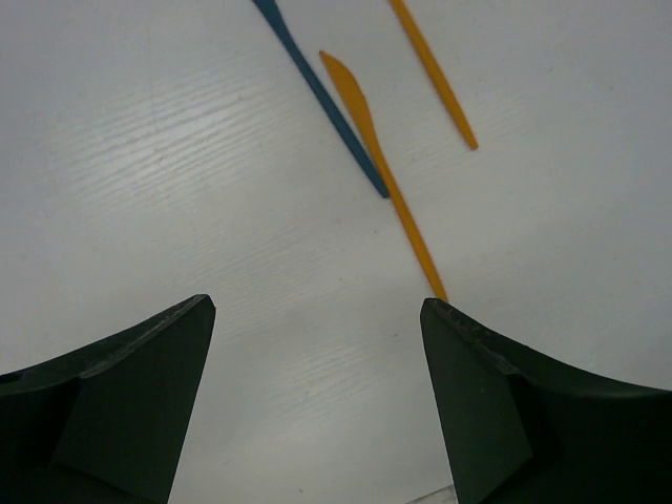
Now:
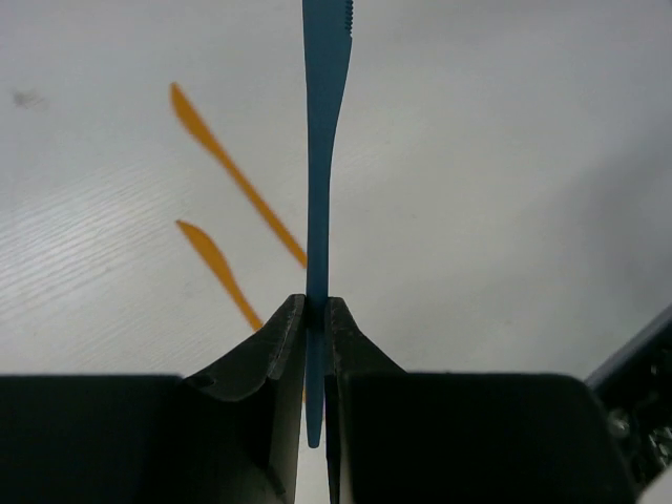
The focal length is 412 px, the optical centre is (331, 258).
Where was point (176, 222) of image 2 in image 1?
[319, 53]
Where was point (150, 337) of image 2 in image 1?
[275, 182]
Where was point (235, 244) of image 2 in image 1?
[382, 89]
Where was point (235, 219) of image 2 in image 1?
[386, 59]
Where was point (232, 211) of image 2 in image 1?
[384, 48]
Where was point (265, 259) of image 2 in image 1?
[413, 113]
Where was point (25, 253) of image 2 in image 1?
[159, 68]
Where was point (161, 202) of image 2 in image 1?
[305, 26]
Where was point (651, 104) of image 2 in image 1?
out of view
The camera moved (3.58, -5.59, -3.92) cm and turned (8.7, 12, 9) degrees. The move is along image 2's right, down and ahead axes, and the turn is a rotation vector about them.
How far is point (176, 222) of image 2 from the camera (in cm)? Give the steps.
Same point in image 1: (319, 53)
Lens distortion: small
Corrected for the turn = (319, 53) rotated by (-8.7, -12, -9) degrees = (208, 131)
Parallax in y = 131 - 222 = -91 px
Pixels from centre = 131 - 258 = -127 px
Depth = (focal length · move down - pixels from centre · move ahead) / parallax = (412 · (-5.59) - (-127) · (-3.92)) / (-91) = (-2303.08 - 497.84) / (-91) = -2800.92 / (-91) = 30.8 cm
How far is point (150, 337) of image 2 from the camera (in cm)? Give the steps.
Same point in image 1: (275, 182)
Lens distortion: small
Corrected for the turn = (275, 182) rotated by (-8.7, -12, -9) degrees = (178, 260)
Parallax in y = 260 - 337 = -77 px
Pixels from centre = 260 - 258 = 2 px
Depth = (focal length · move down - pixels from centre · move ahead) / parallax = (412 · (-5.59) - 2 · (-3.92)) / (-77) = (-2303.08 - (-7.84)) / (-77) = -2295.24 / (-77) = 29.8 cm
